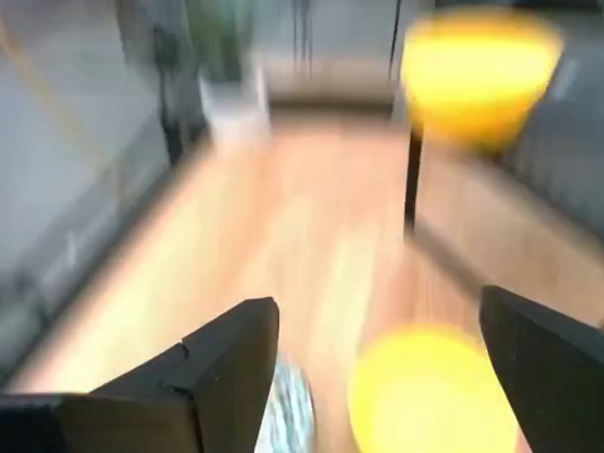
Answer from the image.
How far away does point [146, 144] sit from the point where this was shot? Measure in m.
approximately 2.237 m
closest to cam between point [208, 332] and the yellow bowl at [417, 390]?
point [208, 332]
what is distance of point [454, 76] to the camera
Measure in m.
approximately 0.299 m
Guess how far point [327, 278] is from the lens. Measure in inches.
approximately 17.2 in
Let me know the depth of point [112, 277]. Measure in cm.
approximately 47.6 cm
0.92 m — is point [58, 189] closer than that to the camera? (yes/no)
no
